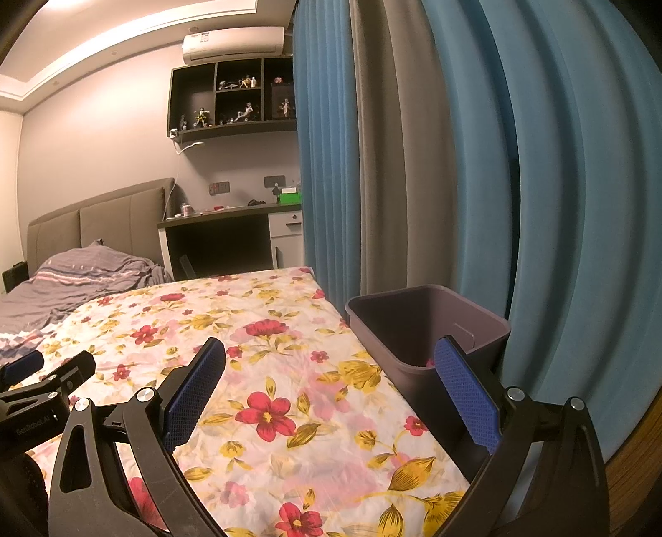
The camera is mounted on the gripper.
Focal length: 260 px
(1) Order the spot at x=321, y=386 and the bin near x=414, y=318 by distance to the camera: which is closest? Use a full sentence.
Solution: For the spot at x=321, y=386 versus the bin near x=414, y=318, closer to the camera is the spot at x=321, y=386.
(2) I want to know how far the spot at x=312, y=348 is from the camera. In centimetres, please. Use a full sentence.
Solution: The z-distance from the camera to the spot at x=312, y=348 is 39.7 centimetres.
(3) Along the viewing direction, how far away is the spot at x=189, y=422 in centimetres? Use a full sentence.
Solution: From the viewpoint of this photo, the spot at x=189, y=422 is 6.6 centimetres away.
